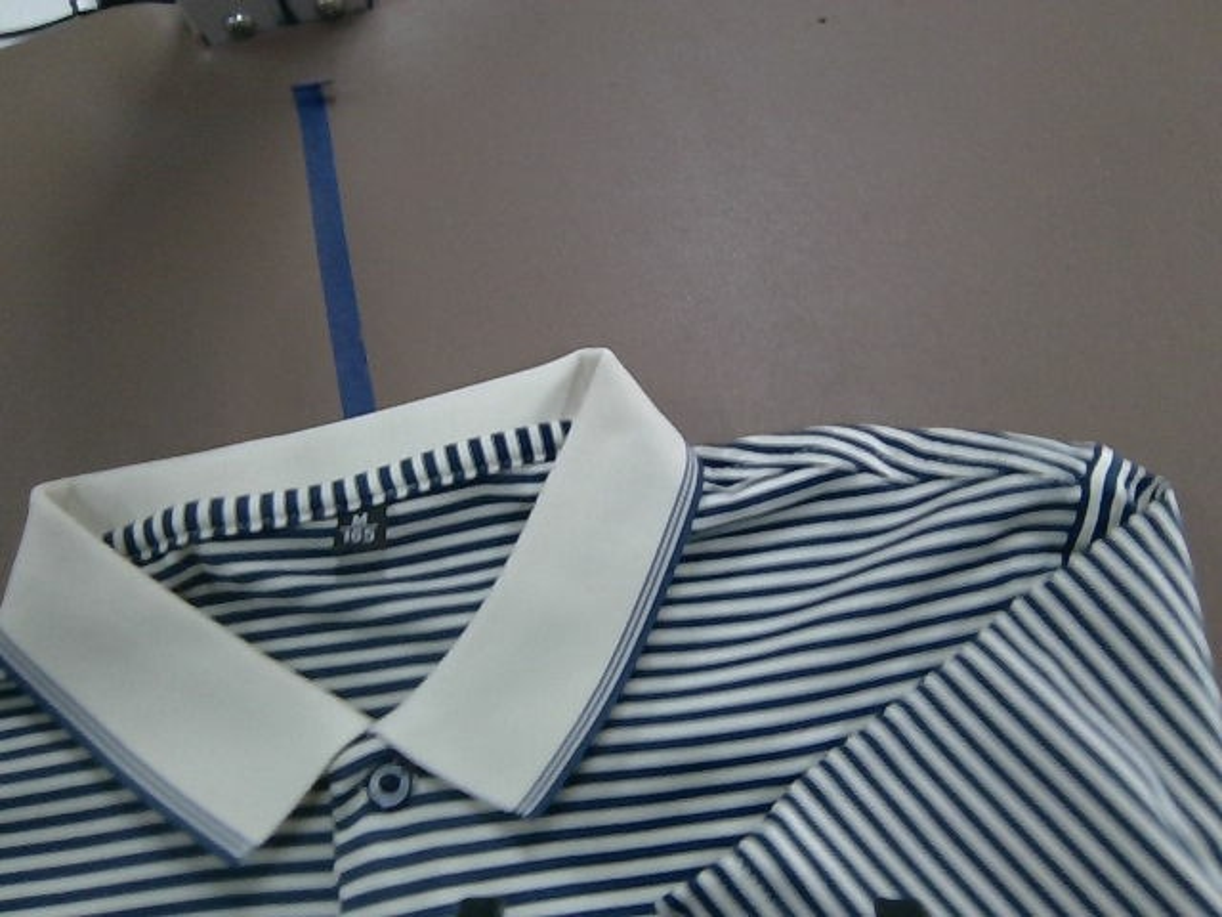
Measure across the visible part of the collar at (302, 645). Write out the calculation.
Real size ~ 16.8 cm
Edge pixels: (50, 708), (680, 551)
Size in the image = sqrt((680 - 50)**2 + (708 - 551)**2) = 649 px
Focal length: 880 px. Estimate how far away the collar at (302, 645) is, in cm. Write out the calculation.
Distance = focal length * real size / size in the image = 880 * 16.8 / 649 = 22.8 cm
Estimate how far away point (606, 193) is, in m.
0.30
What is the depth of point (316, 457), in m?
0.26
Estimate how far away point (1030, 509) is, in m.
0.24
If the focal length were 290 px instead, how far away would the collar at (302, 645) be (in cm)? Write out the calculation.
Distance = focal length * real size / size in the image = 290 * 16.8 / 649 = 7.5 cm
